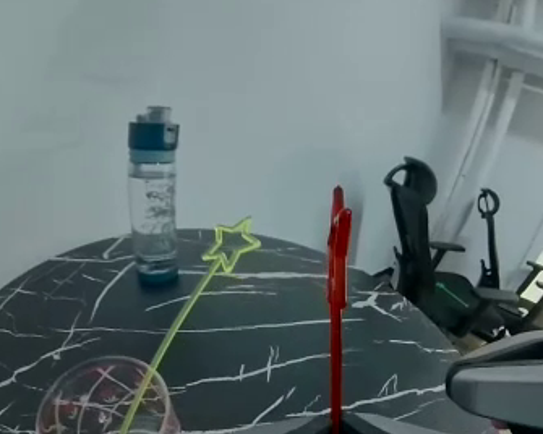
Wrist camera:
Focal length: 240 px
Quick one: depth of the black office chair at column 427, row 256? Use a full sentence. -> The distance from the camera to the black office chair at column 427, row 256 is 83.5 cm.
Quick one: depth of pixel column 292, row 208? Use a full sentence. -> The distance from the camera to pixel column 292, row 208 is 106.9 cm.
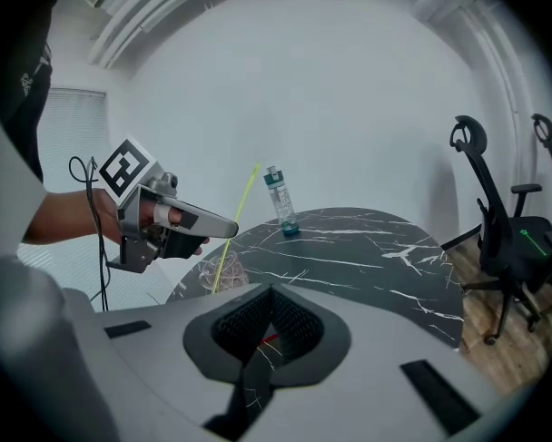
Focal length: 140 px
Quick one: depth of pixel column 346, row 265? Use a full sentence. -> The distance from the camera to pixel column 346, row 265 is 28.3 cm.
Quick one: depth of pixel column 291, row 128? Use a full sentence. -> The distance from the camera to pixel column 291, row 128 is 66.9 cm.
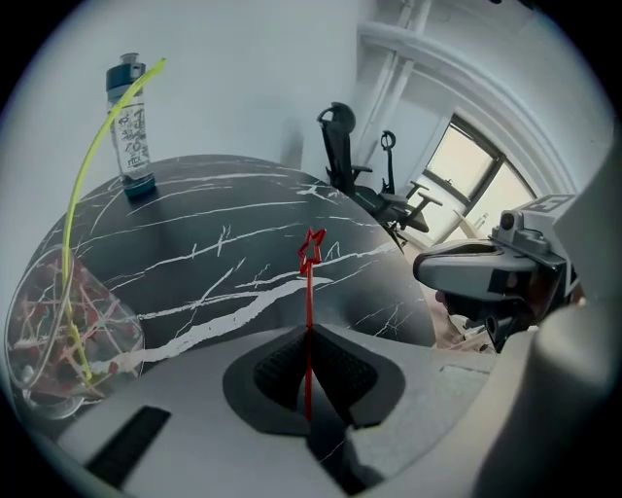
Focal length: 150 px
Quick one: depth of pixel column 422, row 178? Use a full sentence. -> The distance from the camera to pixel column 422, row 178 is 159.3 cm.
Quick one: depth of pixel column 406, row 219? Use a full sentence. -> The distance from the camera to pixel column 406, row 219 is 126.7 cm.
